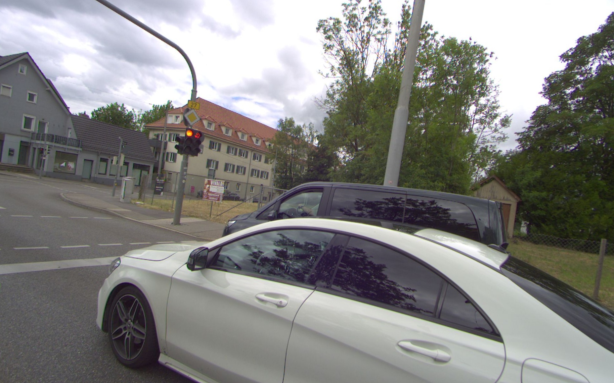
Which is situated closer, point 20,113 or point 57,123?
point 20,113

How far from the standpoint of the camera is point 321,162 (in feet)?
149

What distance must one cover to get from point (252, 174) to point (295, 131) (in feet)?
69.1

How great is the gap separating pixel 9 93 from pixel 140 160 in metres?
13.7

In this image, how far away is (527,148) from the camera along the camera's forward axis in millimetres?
22865

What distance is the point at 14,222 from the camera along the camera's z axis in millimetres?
8333

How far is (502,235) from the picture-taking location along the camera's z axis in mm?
3955

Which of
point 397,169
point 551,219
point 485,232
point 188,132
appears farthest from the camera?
point 188,132

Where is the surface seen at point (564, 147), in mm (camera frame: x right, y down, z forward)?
(16965, -2813, 21723)

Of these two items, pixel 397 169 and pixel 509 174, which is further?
pixel 509 174

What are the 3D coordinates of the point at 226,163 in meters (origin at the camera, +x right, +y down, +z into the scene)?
(-13.45, -4.41, 55.39)

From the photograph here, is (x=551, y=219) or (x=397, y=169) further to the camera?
(x=551, y=219)

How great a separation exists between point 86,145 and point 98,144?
1.77 meters

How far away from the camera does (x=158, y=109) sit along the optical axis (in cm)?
6154

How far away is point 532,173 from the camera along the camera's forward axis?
794 inches

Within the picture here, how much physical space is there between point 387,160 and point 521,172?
45.9 feet

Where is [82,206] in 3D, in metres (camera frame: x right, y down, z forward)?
(-9.07, 0.61, 13.49)

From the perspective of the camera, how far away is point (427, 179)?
36.1 feet

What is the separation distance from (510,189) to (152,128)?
49.3 metres

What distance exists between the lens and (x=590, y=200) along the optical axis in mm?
18930

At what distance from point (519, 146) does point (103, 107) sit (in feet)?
178

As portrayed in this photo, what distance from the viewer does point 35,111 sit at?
36.5 meters

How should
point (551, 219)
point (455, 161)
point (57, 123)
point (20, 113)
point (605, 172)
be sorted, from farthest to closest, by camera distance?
1. point (57, 123)
2. point (20, 113)
3. point (605, 172)
4. point (551, 219)
5. point (455, 161)
